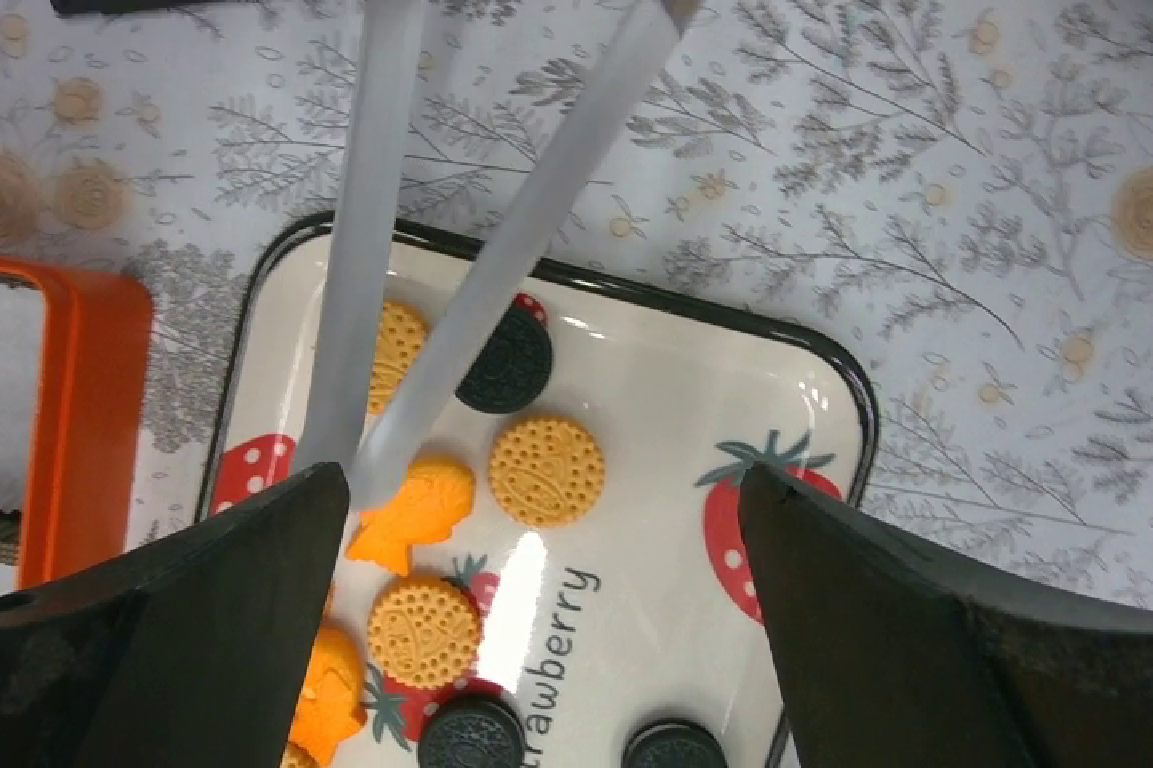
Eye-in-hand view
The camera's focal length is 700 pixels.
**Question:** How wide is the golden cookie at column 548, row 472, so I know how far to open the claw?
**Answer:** 1.9 inches

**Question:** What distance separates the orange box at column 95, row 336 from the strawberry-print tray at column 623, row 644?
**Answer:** 9.7 inches

